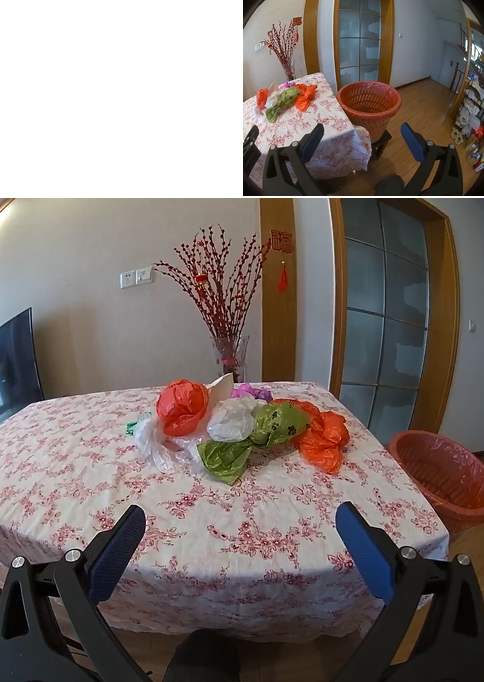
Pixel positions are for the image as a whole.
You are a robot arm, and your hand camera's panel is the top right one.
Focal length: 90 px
Q1. Taking the surface at (354,147) as the closer one, how much farther is the surface at (430,77)? Measure in metres. Tell me briefly.
A1. The range offset of the surface at (430,77) beyond the surface at (354,147) is 2.81 meters.

Q2. please estimate depth for the surface at (413,160)
Measure in metres. Tell me briefly.
A2. The range from the camera to the surface at (413,160) is 0.72 meters.

Q3. What distance separates the surface at (414,96) from the camera? Measure in metres. Tell me briefly.
A3. The depth of the surface at (414,96) is 1.83 meters.

Q4. Estimate depth: the surface at (370,53). Measure in metres. Tell me briefly.
A4. Looking through the camera, the surface at (370,53) is about 1.59 meters away.

Q5. Is the surface at (348,52) nearer than 3 meters to the camera or not?
A5. yes

Q6. Range to the surface at (374,67)? Measure in metres. Tell me briefly.
A6. The estimated depth of the surface at (374,67) from the camera is 1.78 meters.

